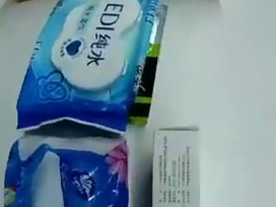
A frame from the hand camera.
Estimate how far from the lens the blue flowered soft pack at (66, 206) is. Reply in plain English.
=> 11.3 cm from the camera.
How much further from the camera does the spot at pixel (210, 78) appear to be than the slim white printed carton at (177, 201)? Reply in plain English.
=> By about 9.5 cm.
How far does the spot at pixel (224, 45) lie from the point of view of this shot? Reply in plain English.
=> It's about 22.9 cm away.
